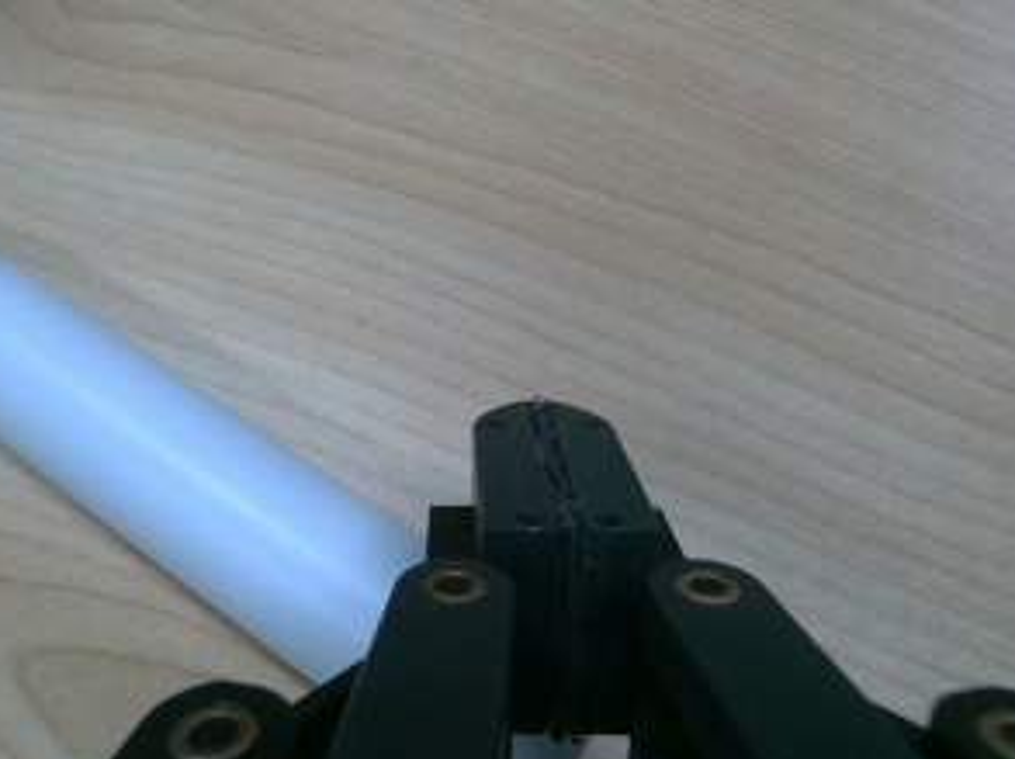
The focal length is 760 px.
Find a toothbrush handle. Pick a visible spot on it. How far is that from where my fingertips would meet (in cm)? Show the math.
Where the fingertips would meet: at (532, 459), depth ≈ 11.2 cm
Toothbrush handle: at (105, 445), depth ≈ 12.1 cm
Forward = object depth - fingertip depth = 12.1 - 11.2 = 0.9 cm
Right of the fingertips ≈ -6.8 cm
Down from the fingertips ≈ -0.2 cm
Total distance = √(forward² + right² + down²) = √(0.9² + (-6.8)² + (-0.2)²) = 6.9 cm
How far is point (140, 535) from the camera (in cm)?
12.1
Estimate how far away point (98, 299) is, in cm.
14.3
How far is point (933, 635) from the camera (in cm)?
12.1
